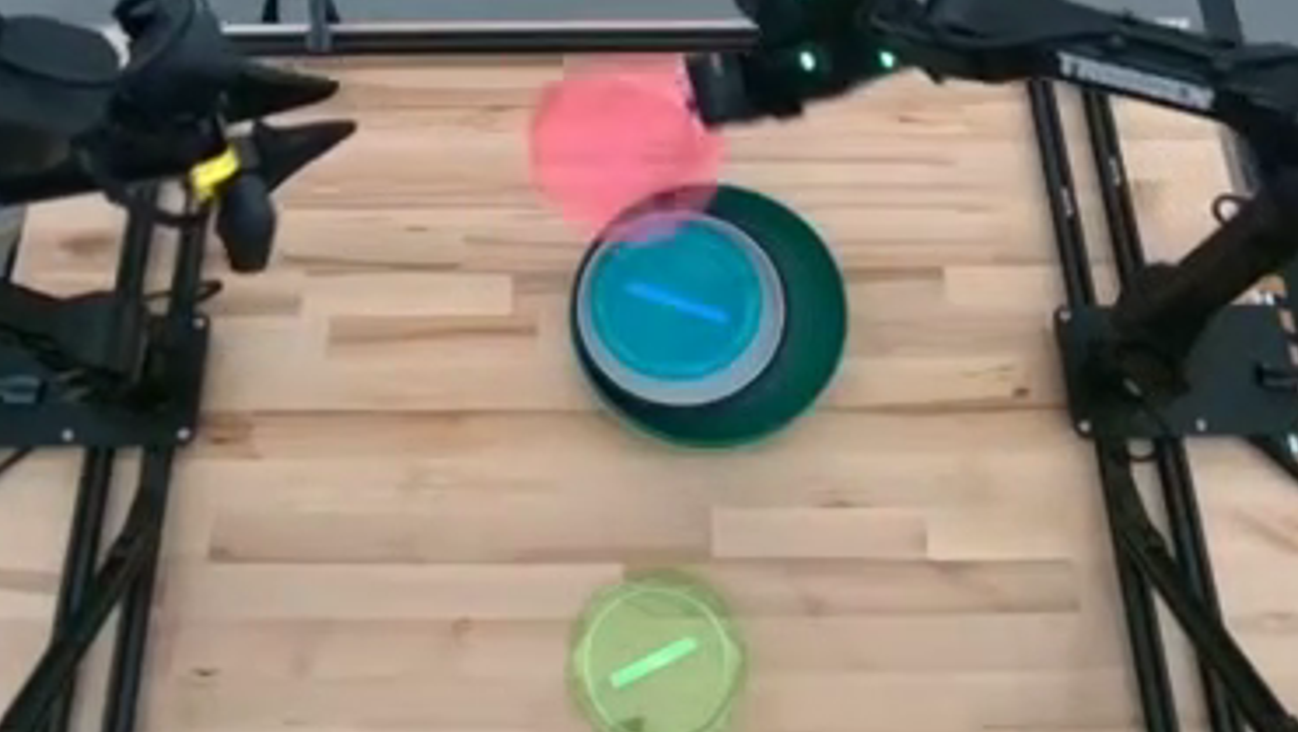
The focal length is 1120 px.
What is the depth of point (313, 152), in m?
0.677
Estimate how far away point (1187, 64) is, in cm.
67.3
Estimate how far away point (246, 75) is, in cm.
66.9
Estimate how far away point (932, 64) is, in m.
0.727
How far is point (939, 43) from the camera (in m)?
0.715
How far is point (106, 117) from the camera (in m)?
0.602
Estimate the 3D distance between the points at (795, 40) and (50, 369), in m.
0.645
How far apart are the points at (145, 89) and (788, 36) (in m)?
0.448
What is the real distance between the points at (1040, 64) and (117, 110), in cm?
55.8
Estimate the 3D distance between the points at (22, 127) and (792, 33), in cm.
51.8
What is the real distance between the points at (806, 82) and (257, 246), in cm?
41.1
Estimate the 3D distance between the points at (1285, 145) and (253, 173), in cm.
60.3
